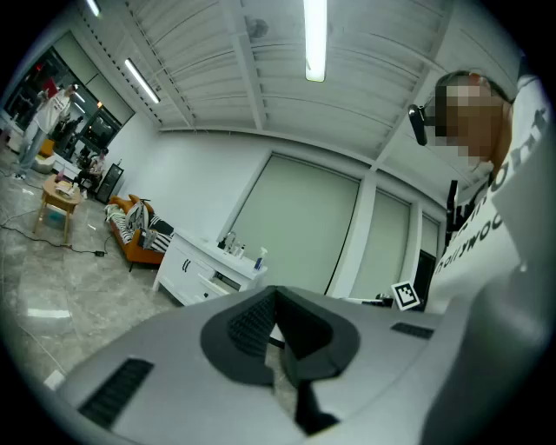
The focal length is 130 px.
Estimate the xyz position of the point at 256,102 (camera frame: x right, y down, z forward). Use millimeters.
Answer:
(-294, -1724, 1474)

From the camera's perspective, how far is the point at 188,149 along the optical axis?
2339 mm

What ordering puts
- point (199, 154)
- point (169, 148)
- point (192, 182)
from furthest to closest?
point (169, 148) > point (199, 154) > point (192, 182)

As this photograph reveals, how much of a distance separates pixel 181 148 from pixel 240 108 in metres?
1.716

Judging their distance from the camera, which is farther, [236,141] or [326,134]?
[236,141]

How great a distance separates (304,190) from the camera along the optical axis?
190.5cm

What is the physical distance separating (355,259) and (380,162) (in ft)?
4.588

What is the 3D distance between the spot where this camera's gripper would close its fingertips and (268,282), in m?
1.660

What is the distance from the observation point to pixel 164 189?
2.066m

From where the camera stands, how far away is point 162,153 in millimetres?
2496

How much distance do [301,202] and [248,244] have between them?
0.952 metres

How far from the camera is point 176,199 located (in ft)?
6.366

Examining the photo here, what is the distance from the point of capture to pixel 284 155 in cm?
211.2

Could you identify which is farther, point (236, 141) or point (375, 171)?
point (236, 141)

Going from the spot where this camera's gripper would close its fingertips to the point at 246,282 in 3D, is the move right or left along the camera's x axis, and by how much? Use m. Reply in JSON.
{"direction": "left", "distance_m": 0.262}

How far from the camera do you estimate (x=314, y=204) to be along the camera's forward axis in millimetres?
1827

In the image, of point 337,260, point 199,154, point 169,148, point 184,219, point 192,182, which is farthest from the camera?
point 169,148

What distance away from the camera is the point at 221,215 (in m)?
1.722

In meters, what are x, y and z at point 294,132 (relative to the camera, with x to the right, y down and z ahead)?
(0.280, -1.428, 1.833)

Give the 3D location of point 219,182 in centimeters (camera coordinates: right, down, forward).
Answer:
(-90.7, -61.9, 191.2)

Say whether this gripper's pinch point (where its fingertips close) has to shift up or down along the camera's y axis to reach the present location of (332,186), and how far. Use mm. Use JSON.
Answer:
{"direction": "up", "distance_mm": 604}

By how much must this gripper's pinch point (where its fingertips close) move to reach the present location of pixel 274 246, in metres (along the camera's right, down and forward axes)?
(-0.039, 0.267, 1.611)

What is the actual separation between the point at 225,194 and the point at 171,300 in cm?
153.8

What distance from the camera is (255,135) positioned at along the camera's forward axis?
2.175m

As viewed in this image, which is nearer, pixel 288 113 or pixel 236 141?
pixel 288 113

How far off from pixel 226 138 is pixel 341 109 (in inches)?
82.66

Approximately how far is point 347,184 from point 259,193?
1.382 metres
